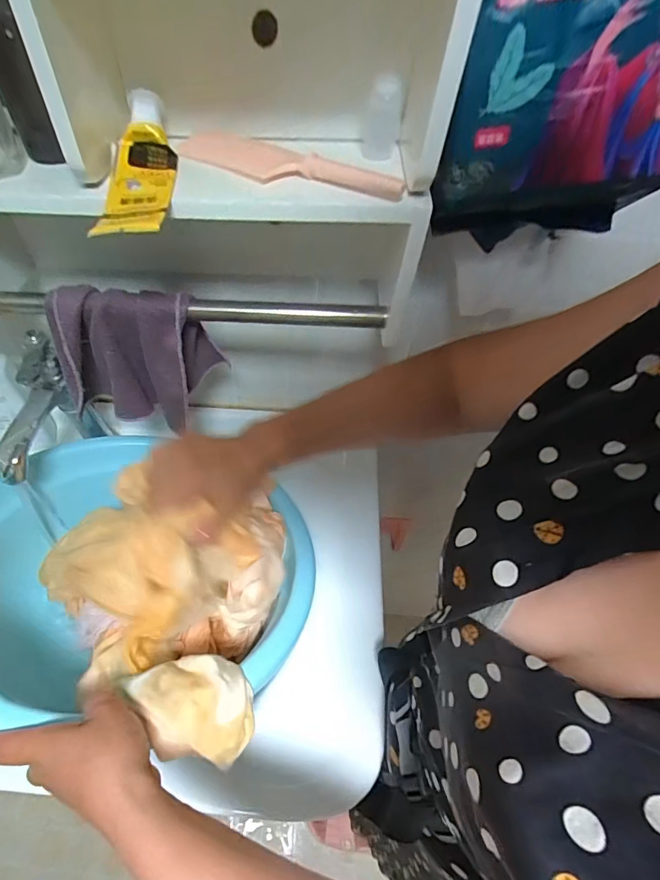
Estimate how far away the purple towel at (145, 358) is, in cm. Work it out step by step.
Edge pixels: (57, 358), (225, 358)
Physical span ~ 18.1 cm
Span in the image = 225 - 57 = 168 px
Focal length ~ 430 px
Distance = focal length * physical span / span in the image = 430 * 18.1 / 168 = 46.3 cm
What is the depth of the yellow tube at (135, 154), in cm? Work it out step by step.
Edge pixels: (154, 92), (112, 235)
Physical span ~ 10.6 cm
Span in the image = sqrt((154 - 112)**2 + (235 - 92)**2) = 149 px
Distance = focal length * physical span / span in the image = 430 * 10.6 / 149 = 30.6 cm
